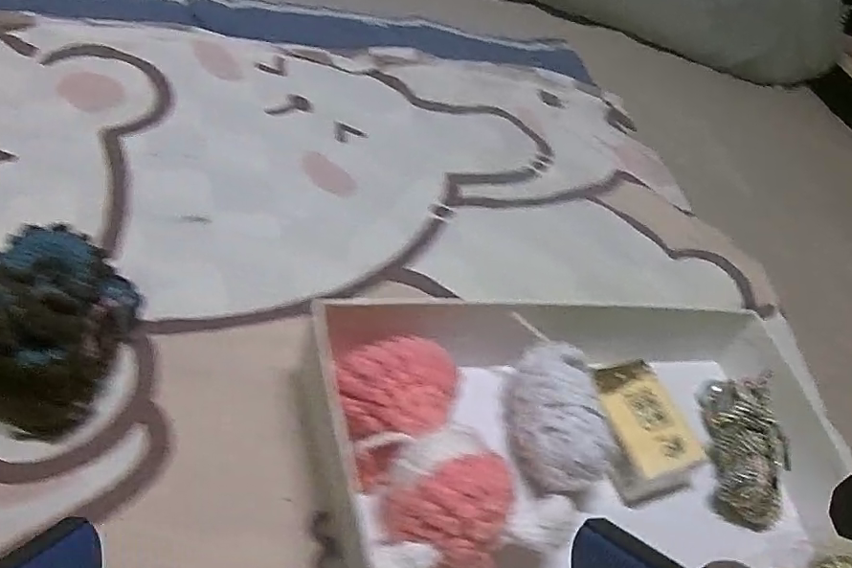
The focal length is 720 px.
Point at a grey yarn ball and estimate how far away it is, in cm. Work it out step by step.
Pixel: (559, 431)
Opposite edges: (507, 436), (600, 406)
Apparent size = √((600 − 507)² + (436 − 406)²) = 98 px
True size ≈ 4.9 cm
Distance = focal length × true size / apparent size = 720 × 4.9 / 98 = 36.0 cm
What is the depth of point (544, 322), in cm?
37.7
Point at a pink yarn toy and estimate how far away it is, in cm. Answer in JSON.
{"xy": [420, 426], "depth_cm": 31.0}
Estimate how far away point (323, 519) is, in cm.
31.1
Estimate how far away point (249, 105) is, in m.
0.478
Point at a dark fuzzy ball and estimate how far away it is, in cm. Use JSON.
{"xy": [47, 345], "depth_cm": 27.0}
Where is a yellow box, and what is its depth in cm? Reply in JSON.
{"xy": [645, 431], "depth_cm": 35.9}
